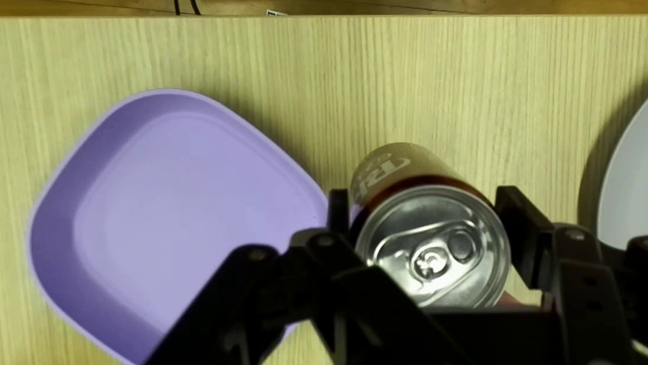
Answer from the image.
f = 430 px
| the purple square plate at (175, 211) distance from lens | 12.6 inches |
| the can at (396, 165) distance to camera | 6.9 inches |
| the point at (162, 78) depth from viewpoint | 11.9 inches |
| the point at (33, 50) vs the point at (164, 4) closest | the point at (33, 50) |
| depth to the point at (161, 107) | 11.4 inches |
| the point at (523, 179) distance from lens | 12.4 inches |
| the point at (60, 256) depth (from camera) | 12.5 inches |
